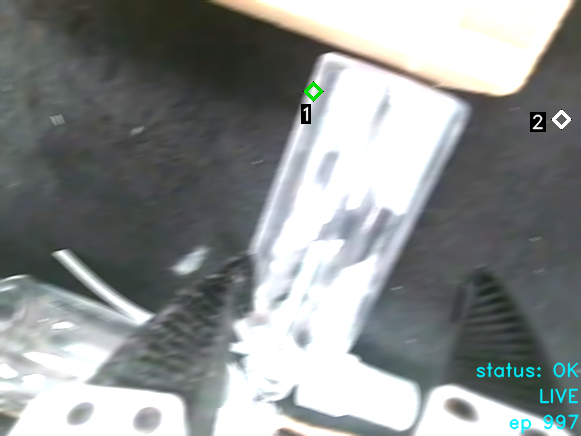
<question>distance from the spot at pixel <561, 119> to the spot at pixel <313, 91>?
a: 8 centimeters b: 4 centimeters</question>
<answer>a</answer>
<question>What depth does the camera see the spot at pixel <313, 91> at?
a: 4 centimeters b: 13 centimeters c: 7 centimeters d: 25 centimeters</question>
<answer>b</answer>
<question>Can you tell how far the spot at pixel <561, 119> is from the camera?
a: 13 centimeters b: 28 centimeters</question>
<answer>a</answer>
